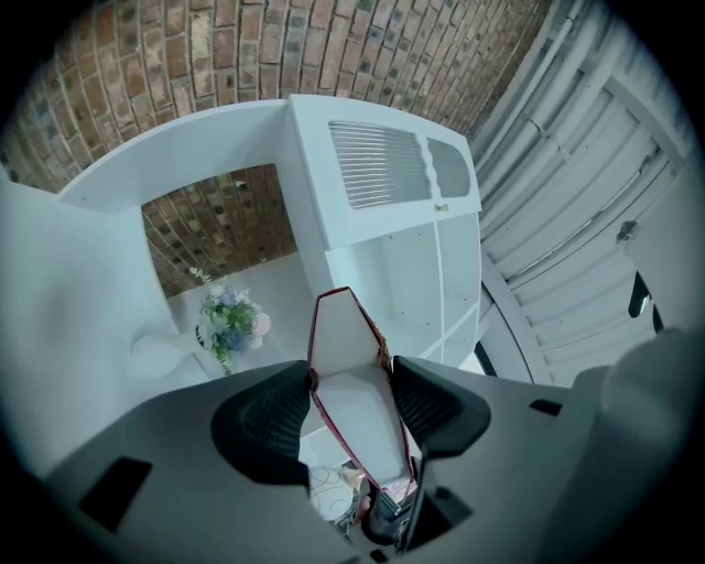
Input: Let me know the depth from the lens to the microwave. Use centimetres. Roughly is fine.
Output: I can't spot any microwave.
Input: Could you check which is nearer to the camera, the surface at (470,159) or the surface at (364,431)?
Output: The surface at (364,431)
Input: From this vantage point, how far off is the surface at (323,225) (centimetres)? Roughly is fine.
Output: Around 28 centimeters
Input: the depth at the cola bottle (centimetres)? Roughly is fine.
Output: I'd need a view that shows the cola bottle, and this one doesn't.
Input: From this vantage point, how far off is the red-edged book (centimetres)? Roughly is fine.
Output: Around 8 centimeters
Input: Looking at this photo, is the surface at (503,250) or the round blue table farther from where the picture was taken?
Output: This image doesn't seem to have a round blue table in it.
